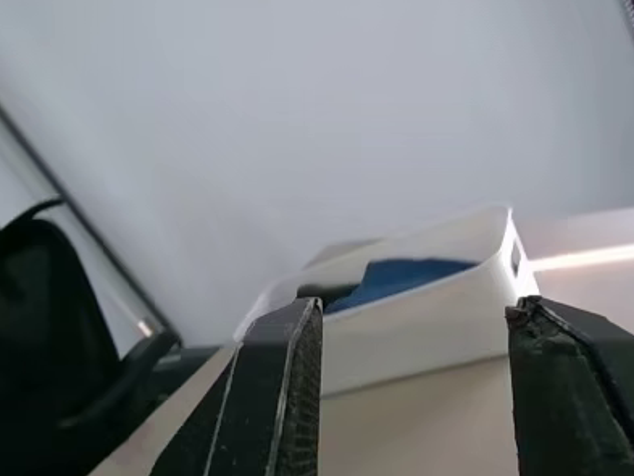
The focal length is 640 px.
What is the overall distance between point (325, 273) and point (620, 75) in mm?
475

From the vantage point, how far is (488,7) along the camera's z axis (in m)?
0.85

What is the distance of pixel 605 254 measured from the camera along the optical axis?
0.54 meters

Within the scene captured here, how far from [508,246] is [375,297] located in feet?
0.40

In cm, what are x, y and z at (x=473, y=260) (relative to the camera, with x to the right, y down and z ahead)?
(13.1, 1.9, 52.7)

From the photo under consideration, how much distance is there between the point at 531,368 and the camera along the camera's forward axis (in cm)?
8.2

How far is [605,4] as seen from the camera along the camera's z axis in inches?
30.60

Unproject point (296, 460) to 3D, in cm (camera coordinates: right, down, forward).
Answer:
(-0.2, 2.4, 6.8)

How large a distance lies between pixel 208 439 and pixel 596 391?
1.64 inches

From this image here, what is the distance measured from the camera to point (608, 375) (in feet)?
0.22

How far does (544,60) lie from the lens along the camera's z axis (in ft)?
2.77

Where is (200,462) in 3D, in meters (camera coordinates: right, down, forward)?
(-0.011, 0.022, 0.063)

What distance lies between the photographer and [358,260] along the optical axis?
0.61 m

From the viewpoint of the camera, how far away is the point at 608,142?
84.0 cm

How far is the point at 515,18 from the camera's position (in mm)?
840
